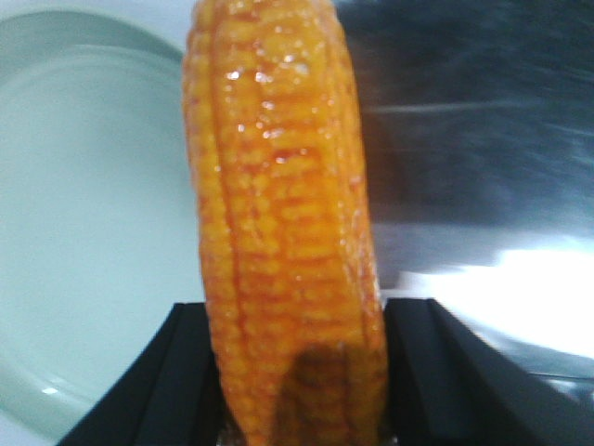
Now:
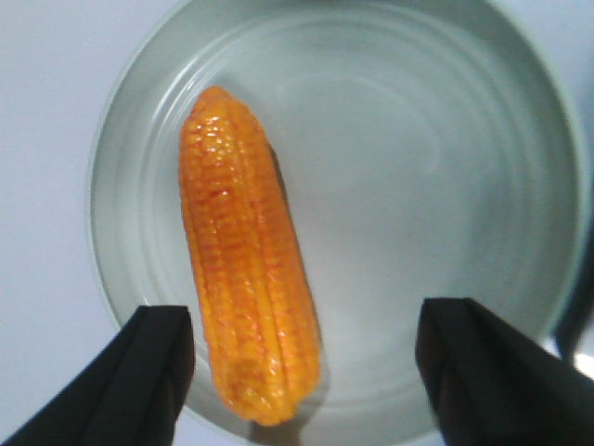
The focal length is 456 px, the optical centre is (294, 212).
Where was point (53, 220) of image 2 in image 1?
out of view
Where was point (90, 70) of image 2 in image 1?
out of view
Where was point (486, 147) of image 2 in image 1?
hidden
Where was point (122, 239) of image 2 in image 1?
out of view
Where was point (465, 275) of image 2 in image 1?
hidden
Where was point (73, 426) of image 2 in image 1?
on the gripper
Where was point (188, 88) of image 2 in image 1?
out of view
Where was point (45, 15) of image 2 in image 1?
out of view
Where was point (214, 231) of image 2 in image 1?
moved
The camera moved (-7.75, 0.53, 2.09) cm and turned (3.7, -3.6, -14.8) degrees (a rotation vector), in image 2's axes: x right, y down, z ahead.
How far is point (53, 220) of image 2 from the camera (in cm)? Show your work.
Match in image 1: out of view, so can't triangulate
Depth by eye ≈ 25.0 cm
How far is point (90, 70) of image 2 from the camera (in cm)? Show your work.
Match in image 1: out of view, so can't triangulate
Depth by eye ≈ 23.9 cm
